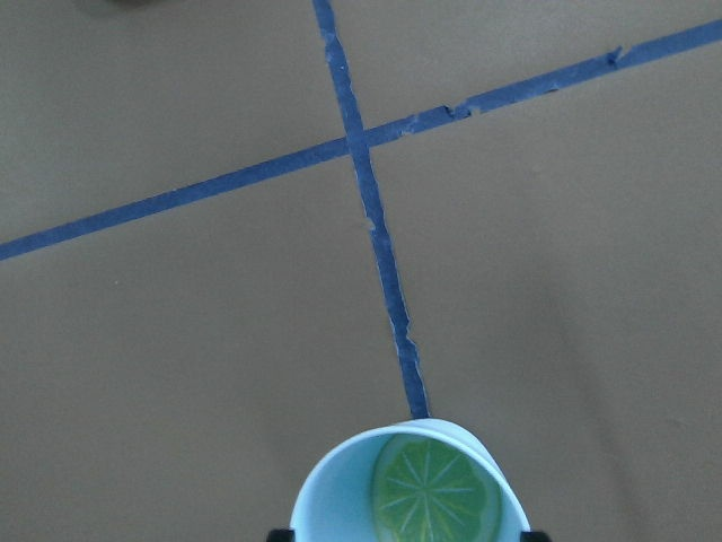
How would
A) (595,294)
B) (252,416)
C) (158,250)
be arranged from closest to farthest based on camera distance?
(595,294), (252,416), (158,250)

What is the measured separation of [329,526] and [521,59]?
0.227 m

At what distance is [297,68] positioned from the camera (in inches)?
11.11

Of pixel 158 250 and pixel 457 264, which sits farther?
pixel 158 250

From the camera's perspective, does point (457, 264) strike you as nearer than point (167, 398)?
Yes

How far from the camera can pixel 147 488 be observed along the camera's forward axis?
271 mm

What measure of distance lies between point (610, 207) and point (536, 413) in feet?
0.328

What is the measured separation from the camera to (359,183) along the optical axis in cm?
26.6

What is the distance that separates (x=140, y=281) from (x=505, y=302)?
19.4 centimetres

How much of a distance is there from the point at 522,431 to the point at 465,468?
32 mm

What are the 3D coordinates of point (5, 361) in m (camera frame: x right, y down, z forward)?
(-0.206, 0.053, 0.299)

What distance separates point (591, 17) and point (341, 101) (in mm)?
128

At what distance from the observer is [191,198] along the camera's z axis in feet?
0.939

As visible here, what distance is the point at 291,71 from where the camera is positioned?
0.927 ft

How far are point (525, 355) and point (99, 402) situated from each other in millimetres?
224

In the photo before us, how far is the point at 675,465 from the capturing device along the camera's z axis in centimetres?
22.0

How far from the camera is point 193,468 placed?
0.266 m

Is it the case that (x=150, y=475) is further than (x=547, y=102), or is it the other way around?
(x=150, y=475)

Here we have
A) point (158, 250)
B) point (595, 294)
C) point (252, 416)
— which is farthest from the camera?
point (158, 250)

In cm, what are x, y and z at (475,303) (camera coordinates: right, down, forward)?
(5.3, 1.6, 24.6)

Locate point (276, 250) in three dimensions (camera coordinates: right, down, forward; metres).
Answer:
(-0.044, -0.010, 0.271)

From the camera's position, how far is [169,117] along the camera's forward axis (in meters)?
0.295

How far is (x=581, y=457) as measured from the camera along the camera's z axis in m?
0.228
